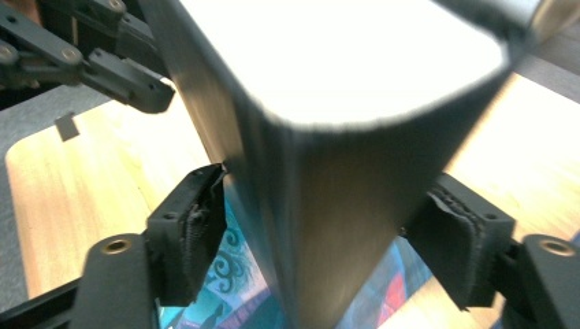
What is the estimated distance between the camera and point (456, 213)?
7.1cm

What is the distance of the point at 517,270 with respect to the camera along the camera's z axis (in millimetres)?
60

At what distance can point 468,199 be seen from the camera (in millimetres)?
73

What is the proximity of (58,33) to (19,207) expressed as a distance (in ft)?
0.812

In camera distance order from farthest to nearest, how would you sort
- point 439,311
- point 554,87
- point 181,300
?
point 554,87 > point 439,311 > point 181,300

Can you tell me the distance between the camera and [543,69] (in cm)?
130.8

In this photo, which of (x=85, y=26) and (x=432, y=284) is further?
(x=432, y=284)

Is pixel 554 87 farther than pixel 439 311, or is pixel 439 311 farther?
pixel 554 87

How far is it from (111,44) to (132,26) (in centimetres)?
3.1

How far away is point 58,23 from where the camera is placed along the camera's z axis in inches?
6.32

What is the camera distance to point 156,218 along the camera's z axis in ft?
0.200

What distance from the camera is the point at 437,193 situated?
0.079 metres

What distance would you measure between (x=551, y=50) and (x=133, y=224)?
1857mm

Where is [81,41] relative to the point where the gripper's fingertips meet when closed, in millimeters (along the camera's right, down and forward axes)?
(-126, -76, 55)

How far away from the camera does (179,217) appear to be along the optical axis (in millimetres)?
62

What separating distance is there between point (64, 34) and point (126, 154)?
0.679ft

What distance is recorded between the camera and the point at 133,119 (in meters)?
0.382

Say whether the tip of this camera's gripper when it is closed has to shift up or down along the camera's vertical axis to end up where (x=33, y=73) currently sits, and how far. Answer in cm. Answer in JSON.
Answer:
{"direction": "up", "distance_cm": 4.7}

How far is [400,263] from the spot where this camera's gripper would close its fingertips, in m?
0.155

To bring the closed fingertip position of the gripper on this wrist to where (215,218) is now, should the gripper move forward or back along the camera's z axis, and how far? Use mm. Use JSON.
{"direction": "back", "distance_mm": 34}

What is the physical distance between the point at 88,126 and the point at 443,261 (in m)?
0.431

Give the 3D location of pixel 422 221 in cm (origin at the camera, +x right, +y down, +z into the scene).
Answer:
(3.7, 1.6, 8.3)

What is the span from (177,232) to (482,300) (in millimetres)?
69

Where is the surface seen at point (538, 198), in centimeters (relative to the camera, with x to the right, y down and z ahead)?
(24.5, 3.3, 29.0)

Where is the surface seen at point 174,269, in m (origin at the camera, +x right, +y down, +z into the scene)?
(-0.023, 0.021, 0.060)

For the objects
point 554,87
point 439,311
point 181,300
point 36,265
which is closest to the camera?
point 181,300

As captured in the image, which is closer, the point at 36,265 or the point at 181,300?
the point at 181,300
